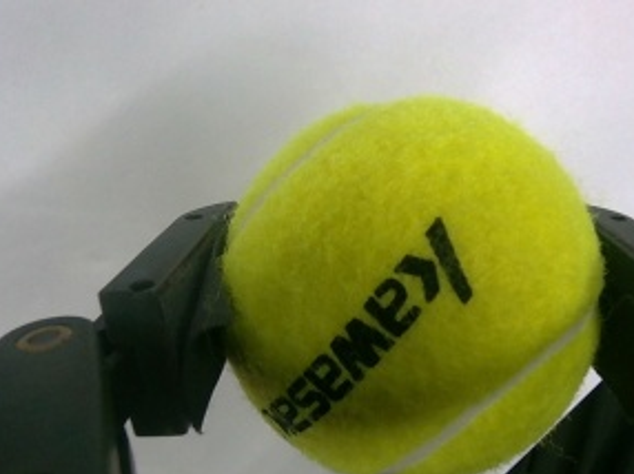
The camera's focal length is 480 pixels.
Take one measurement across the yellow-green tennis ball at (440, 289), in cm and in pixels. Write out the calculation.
True size ≈ 5.6 cm
Edge pixels: (234, 304), (601, 278)
Apparent size = √((601 − 234)² + (304 − 278)²) = 368 px
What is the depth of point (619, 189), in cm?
19.2
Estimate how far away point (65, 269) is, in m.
0.131
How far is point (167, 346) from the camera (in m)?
0.068
